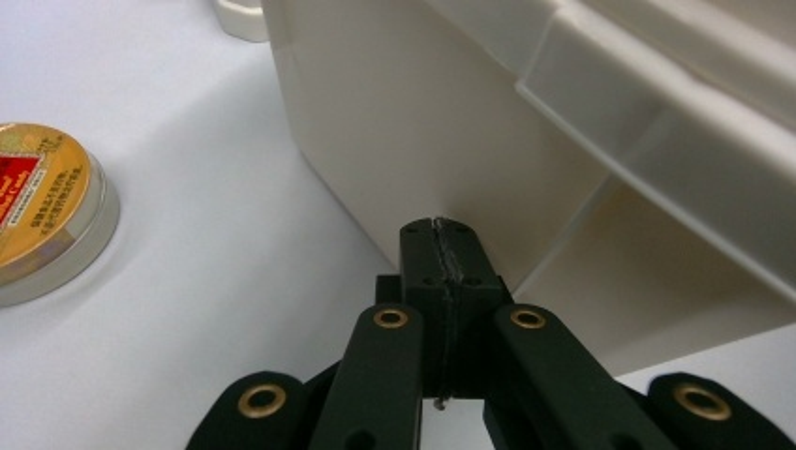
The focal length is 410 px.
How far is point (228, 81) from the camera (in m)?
0.218
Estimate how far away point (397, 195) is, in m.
0.125
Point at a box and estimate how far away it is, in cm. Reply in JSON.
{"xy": [36, 216], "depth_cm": 14.2}
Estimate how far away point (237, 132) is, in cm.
20.0
